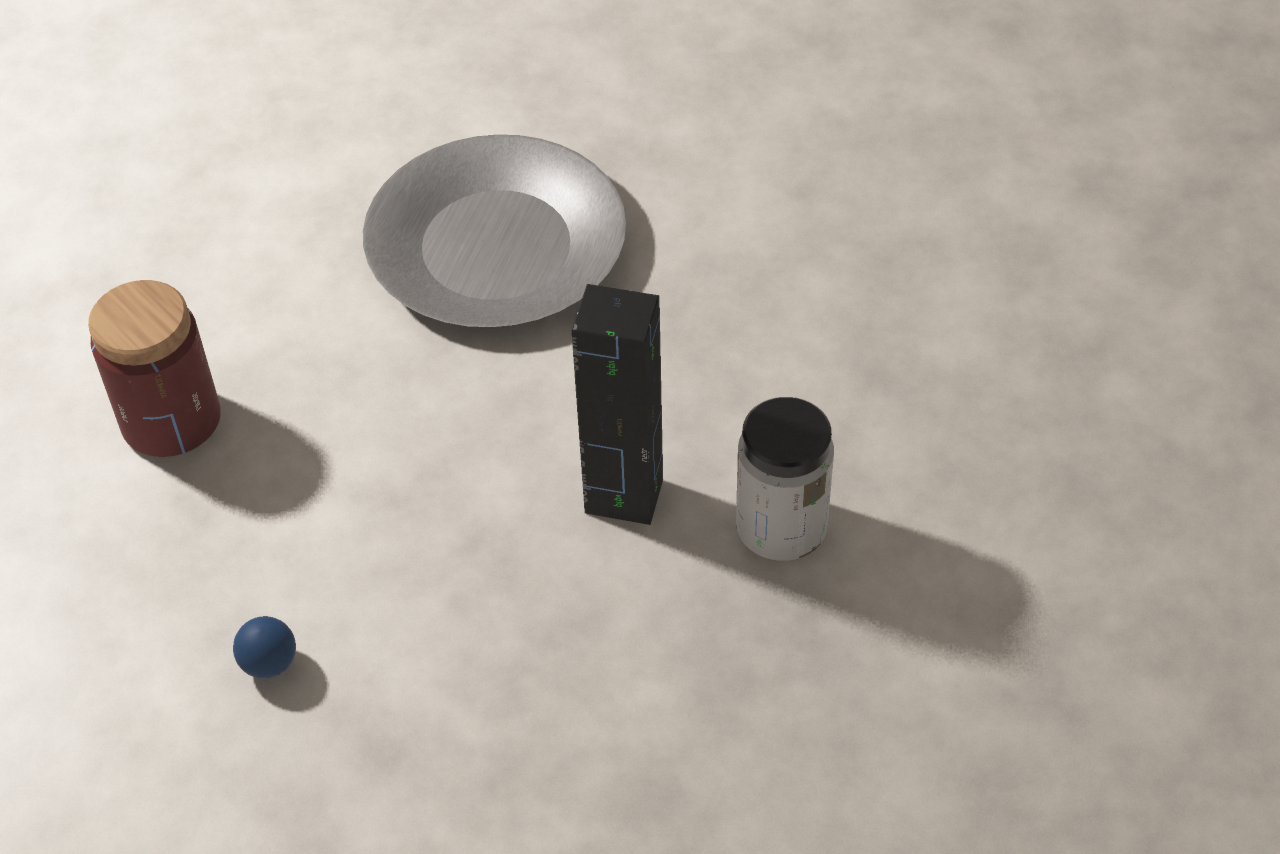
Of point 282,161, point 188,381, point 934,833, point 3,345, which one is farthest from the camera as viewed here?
point 282,161

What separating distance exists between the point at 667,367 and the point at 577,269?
0.352 ft

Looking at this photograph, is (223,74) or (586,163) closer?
(586,163)

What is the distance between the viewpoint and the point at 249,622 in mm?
1297

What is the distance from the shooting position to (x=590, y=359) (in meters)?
1.254

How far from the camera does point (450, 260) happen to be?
4.998 ft

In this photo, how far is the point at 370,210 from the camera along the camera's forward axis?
1531mm

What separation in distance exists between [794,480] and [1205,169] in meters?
0.492

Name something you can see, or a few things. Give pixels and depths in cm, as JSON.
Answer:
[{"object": "ball", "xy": [264, 647], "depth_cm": 128.4}, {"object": "jar", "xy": [784, 478], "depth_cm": 128.8}]

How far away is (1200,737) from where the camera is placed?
127.3 cm

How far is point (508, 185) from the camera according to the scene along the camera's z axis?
1567mm

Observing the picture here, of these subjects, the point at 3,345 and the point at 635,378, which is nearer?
the point at 635,378

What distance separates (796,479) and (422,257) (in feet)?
1.259

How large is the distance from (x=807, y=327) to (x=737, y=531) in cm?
19.0

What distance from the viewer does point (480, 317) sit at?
147.1 cm

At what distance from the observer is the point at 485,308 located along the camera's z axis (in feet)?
4.876

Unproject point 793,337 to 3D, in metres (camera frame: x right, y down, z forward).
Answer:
(0.109, -0.064, 1.476)

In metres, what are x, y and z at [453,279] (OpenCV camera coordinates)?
(-0.136, -0.108, 1.512)
